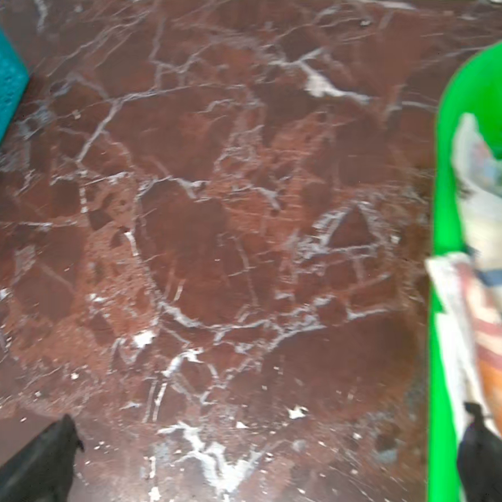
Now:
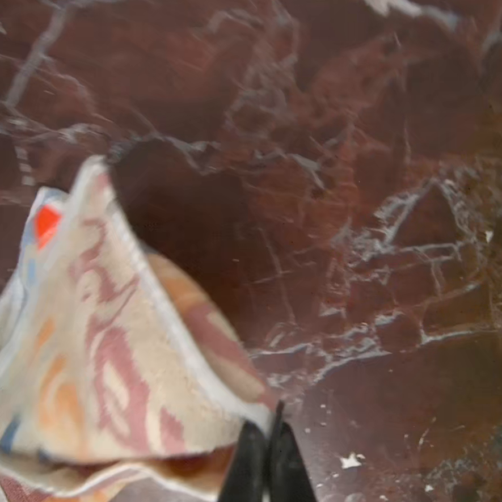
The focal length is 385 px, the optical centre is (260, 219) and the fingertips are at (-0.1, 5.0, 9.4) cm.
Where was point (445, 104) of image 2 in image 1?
[361, 151]
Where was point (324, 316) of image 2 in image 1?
[278, 299]
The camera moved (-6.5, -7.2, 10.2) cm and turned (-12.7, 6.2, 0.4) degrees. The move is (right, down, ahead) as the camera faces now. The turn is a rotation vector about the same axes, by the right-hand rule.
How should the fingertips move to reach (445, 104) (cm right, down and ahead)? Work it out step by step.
Match in image 1: (361, 151)
Lens distortion: small
With the camera's turn undone = (361, 151) rotated by (12.7, -6.2, -0.4) degrees = (322, 60)
Shift in x = 322 - 445 = -123 px
Pixels from centre = 322 - 260 = 62 px
Depth = (focal length * move right - pixels from centre * move ahead) / shift = (385 * (-6.5) - 62 * 10.2) / (-123) = (-2502.5 - 632.4) / (-123) = -3134.9 / (-123) = 25.5 cm
Right of the camera: about 12.2 cm
Down from the camera: about -7.2 cm
From the fingertips = (right, down, depth) - fingertips = (12.2, -7.2, 25.5) - (-0.1, 5.0, 9.4) = (12.3, -12.2, 16.1) cm
Would the fingertips close on that exact spot? no
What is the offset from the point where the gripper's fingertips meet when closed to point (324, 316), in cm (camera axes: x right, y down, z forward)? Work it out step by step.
Match in image 1: (278, 299)
Lens distortion: small
With the camera's turn undone = (278, 299) rotated by (12.7, -6.2, -0.4) degrees = (236, 213)
Shift in y = 213 - 316 = -103 px
Pixels from centre = 213 - 219 = -6 px
Depth = (focal length * move down - pixels from centre * move ahead) / shift = (385 * (-7.2) - (-6) * 10.2) / (-103) = (-2772 - (-61.2)) / (-103) = -2710.8 / (-103) = 26.3 cm
Right of the camera: about 4.3 cm
Down from the camera: about 6.2 cm
From the fingertips = (right, down, depth) - fingertips = (4.3, 6.2, 26.3) - (-0.1, 5.0, 9.4) = (4.4, 1.2, 16.9) cm
Would the fingertips close on that exact spot? no
